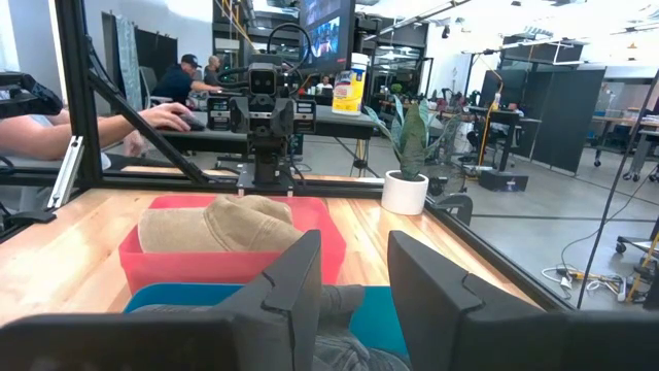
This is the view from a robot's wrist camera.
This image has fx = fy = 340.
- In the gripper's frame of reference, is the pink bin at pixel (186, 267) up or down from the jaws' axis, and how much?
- Down: 151 millimeters
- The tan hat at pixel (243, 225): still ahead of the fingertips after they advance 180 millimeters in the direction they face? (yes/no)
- Yes
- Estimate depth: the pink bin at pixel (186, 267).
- ~358 millimeters
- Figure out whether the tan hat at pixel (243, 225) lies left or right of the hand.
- Left
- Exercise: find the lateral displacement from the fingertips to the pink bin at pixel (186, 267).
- Left: 161 millimeters
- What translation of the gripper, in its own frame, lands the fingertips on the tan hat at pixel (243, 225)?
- Left: 102 millimeters; down: 111 millimeters; forward: 230 millimeters
